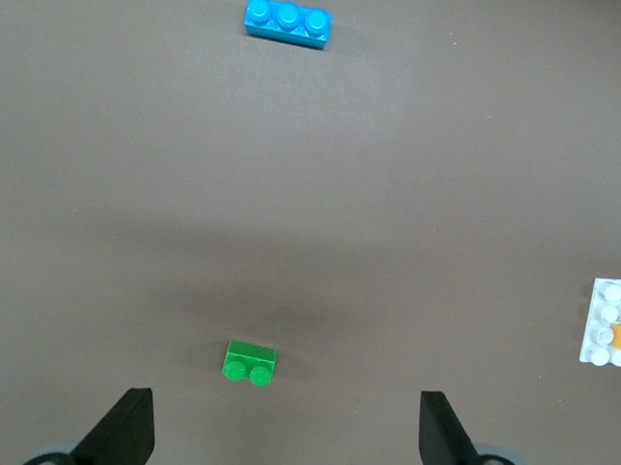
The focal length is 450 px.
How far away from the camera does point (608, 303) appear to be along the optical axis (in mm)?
631

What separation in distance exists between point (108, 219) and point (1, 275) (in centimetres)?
15.2

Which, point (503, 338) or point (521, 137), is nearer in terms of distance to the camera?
point (521, 137)

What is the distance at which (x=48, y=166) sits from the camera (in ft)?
1.793

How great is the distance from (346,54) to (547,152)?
29.7cm

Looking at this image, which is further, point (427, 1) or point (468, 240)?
point (468, 240)

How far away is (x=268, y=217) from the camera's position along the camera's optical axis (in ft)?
1.906

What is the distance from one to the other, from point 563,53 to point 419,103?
19.8 cm

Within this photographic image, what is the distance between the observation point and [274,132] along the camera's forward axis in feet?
1.841

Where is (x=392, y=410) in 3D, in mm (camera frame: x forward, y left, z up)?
(652, -118, -257)

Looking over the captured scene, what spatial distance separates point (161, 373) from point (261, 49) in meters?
0.438

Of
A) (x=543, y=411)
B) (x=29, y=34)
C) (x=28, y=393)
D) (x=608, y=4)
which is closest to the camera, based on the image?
(x=29, y=34)

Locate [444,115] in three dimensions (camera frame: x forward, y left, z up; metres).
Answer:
(0.574, -0.172, 0.150)

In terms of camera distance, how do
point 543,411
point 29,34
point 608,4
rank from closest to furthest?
point 29,34 → point 608,4 → point 543,411

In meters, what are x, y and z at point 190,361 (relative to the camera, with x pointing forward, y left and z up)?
(0.610, 0.162, -0.173)

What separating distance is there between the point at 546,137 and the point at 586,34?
0.446ft

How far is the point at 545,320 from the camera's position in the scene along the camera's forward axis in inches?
25.35

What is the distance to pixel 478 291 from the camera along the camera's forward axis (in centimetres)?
62.6

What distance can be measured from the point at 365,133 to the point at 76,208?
370 mm

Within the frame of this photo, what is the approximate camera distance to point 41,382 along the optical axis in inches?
23.60

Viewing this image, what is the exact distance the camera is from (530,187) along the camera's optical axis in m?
0.602

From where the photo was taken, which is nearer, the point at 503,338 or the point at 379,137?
the point at 379,137

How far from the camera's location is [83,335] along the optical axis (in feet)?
1.941
